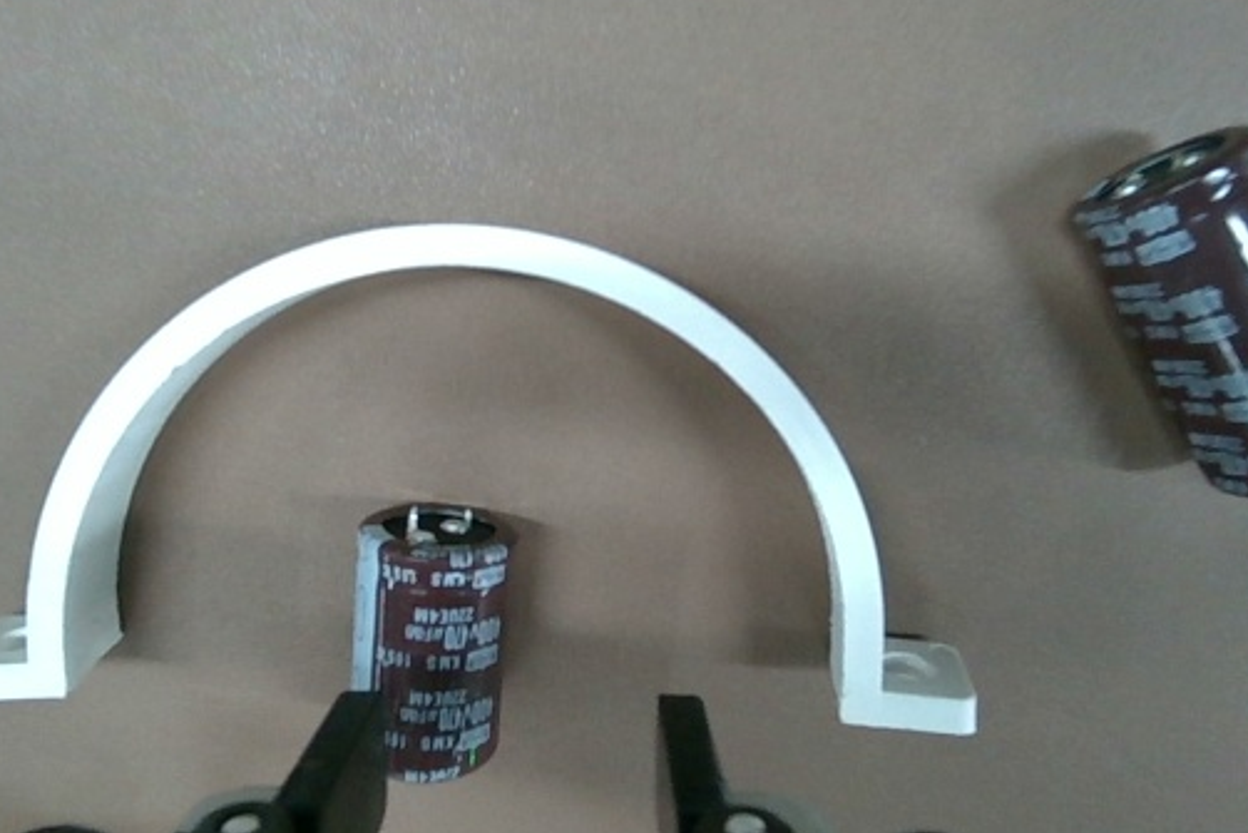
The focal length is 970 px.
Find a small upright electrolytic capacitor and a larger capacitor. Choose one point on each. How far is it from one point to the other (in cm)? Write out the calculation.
Small upright electrolytic capacitor: pixel (441, 642), depth ≈ 17.5 cm
Larger capacitor: pixel (1221, 319), depth ≈ 16.3 cm
Gap across the image ≈ 14.6 cm
Depth gap = 17.5 - 16.3 = 1.2 cm
Straight-line distance = sqrt(gap across the image^2 + depth gap^2) = sqrt(14.6^2 + 1.2^2) = 14.6 cm
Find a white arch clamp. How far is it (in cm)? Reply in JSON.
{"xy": [448, 249], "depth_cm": 16.5}
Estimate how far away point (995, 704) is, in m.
0.205
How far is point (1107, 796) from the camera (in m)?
0.209
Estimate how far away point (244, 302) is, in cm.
17.1
